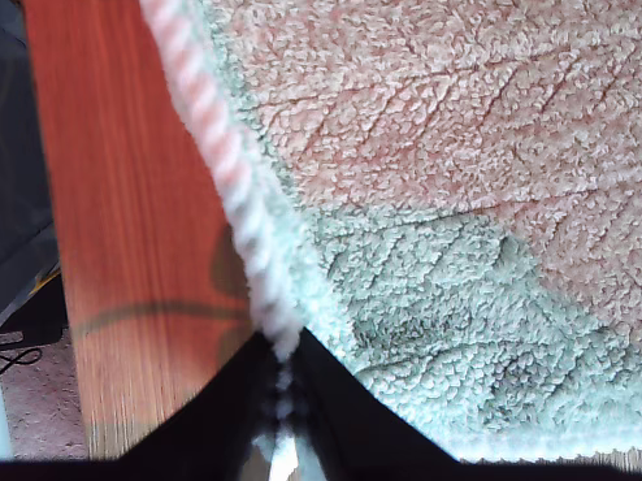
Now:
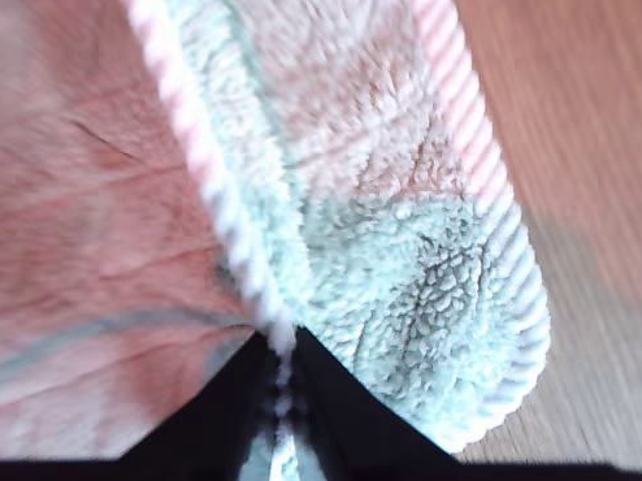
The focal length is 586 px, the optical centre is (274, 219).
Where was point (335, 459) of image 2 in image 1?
on the gripper
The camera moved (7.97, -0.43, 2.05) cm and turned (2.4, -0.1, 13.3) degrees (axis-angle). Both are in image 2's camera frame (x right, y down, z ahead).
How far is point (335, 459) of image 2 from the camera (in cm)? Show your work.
In image 1: it moves with the camera, so can't triangulate
Estimated depth ≈ 8.1 cm
